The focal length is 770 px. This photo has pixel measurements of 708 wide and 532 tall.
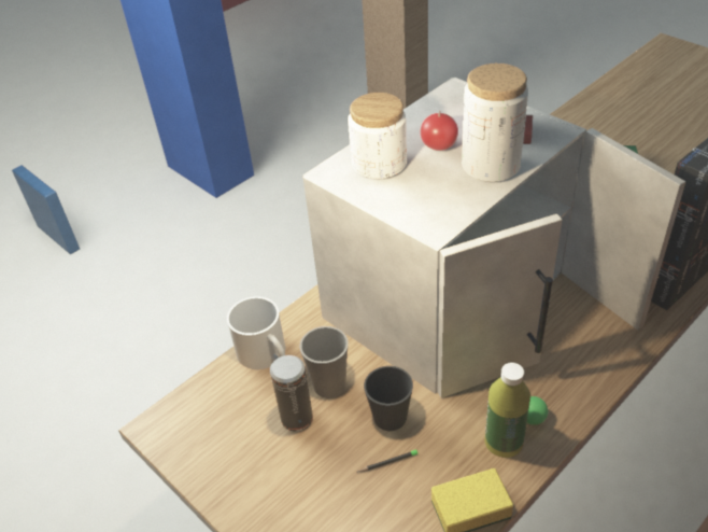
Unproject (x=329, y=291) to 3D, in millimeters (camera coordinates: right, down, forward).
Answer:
(-42, 44, 1339)

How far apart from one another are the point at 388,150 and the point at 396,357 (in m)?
0.361

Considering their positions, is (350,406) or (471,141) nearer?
(471,141)

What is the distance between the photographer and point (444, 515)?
107.3 centimetres

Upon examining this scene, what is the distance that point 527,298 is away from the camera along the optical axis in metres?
1.177

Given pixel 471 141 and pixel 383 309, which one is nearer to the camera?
pixel 471 141

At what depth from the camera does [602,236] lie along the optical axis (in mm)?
1316

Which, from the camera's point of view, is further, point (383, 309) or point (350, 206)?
point (383, 309)

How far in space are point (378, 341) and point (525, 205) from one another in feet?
1.167

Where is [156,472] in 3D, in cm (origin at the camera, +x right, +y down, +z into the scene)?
(-31.3, 32.6, 121.6)

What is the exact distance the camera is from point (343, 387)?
4.211 feet

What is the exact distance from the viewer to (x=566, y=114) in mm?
1851

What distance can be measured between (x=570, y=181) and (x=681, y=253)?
219mm

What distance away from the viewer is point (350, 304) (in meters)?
1.313

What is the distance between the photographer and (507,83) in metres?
1.069

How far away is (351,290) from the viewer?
1.284 m

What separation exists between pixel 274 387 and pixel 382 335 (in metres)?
0.218

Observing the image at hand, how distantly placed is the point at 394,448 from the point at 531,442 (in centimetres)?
21.3

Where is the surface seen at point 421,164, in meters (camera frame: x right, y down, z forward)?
(0.105, -0.158, 1.203)

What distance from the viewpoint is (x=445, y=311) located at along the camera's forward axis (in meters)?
1.125

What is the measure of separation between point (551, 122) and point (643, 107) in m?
0.712
